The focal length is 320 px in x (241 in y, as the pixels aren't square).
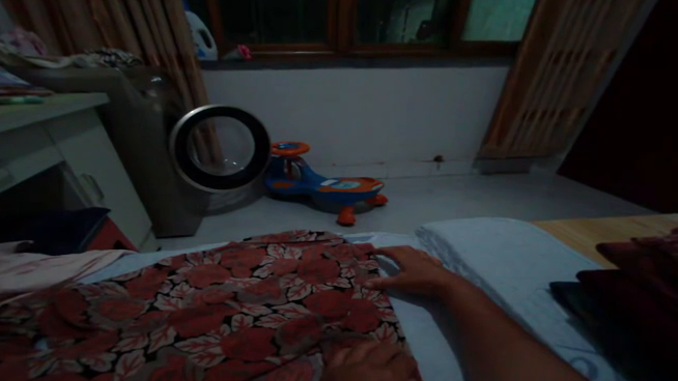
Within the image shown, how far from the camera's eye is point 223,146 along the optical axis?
5.660ft

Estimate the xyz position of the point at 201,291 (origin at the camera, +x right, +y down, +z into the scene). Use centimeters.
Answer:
(-19.6, 19.1, 41.9)

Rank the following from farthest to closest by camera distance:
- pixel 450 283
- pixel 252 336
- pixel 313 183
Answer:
1. pixel 313 183
2. pixel 450 283
3. pixel 252 336

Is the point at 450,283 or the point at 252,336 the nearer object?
the point at 252,336

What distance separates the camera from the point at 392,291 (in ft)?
1.405

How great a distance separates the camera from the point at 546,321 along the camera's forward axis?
358mm

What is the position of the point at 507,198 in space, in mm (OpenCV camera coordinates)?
(1008, 82, 2037)

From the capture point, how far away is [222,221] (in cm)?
174.3

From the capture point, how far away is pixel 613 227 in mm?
610

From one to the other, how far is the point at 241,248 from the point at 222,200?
1.509 meters

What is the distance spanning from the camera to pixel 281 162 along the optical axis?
6.581ft

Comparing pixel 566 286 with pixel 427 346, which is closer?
pixel 427 346

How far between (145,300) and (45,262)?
22.1 centimetres

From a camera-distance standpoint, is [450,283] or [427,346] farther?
[450,283]

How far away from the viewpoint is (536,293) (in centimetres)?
41.0

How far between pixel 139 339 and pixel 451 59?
2.290 m

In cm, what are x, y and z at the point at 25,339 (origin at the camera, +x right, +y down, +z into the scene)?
(-35.8, 22.3, 30.6)

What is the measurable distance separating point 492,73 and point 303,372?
235.0cm

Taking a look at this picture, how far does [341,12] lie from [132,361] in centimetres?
215.2

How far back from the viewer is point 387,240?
58.4cm

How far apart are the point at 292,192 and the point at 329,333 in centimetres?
162.4

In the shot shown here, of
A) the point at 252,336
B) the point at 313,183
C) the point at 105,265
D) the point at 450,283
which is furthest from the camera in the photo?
the point at 313,183

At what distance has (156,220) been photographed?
4.377ft
